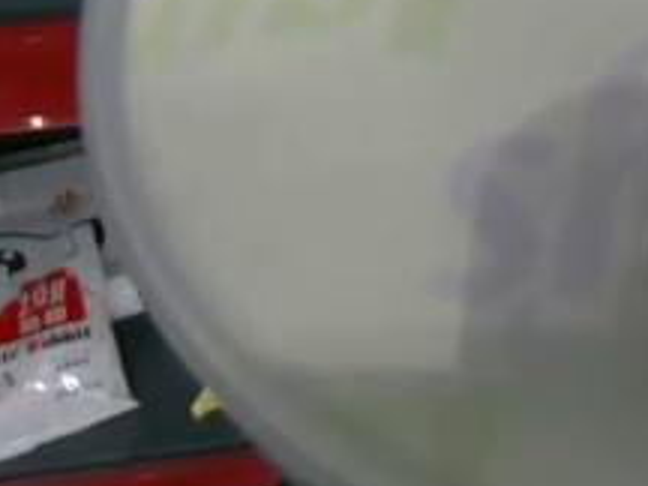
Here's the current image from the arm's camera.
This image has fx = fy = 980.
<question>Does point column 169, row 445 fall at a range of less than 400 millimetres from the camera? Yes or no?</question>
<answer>no</answer>
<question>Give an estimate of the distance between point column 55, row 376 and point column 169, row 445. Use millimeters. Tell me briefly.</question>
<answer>Roughly 95 millimetres in a straight line.</answer>
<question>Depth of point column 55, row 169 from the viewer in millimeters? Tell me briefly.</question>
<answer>835 millimetres, roughly.</answer>
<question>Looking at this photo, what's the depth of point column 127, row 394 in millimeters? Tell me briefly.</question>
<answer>It's 772 millimetres away.</answer>
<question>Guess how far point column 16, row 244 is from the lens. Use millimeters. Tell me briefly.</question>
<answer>The camera is 811 millimetres from point column 16, row 244.</answer>
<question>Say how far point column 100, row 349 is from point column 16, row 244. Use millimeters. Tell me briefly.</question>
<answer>Somewhere around 106 millimetres.</answer>
